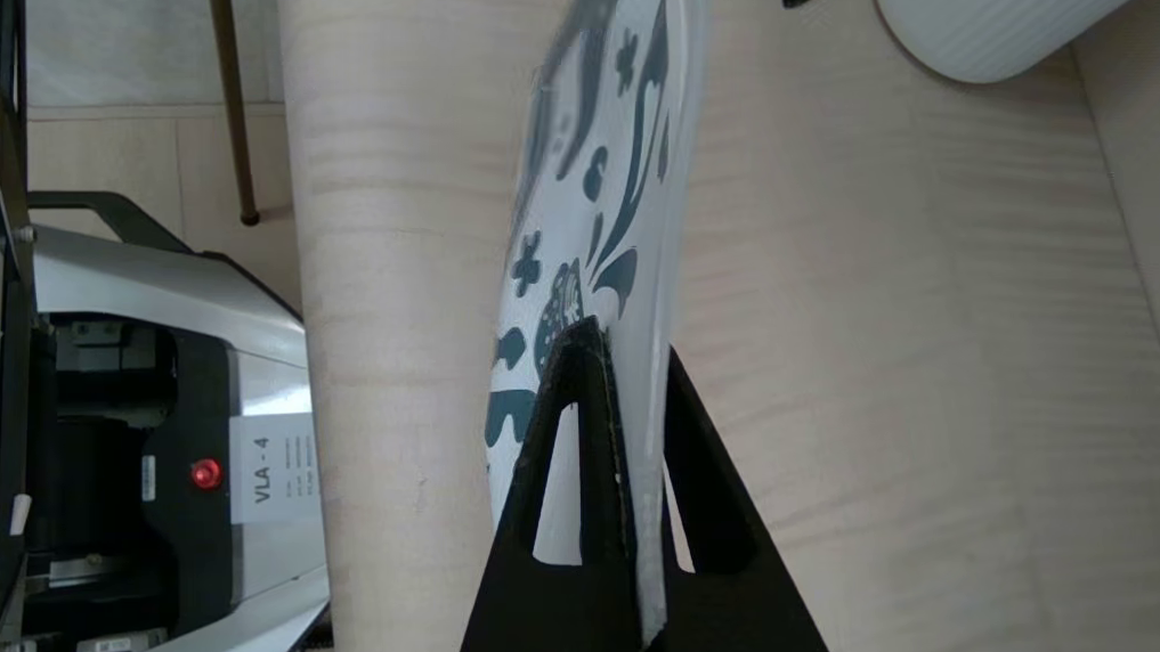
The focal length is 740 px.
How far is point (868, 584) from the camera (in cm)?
25.8
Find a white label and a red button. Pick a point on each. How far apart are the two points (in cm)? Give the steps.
White label: at (272, 441), depth ≈ 74.0 cm
Red button: at (205, 475), depth ≈ 71.8 cm
Gap across the image ≈ 6.6 cm
Depth gap = 74.0 - 71.8 = 2.2 cm
Distance = √(gap across the image² + depth gap²) = √(6.6² + 2.2²) = 7.0 cm
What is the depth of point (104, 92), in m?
1.09
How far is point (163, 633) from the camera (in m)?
0.75
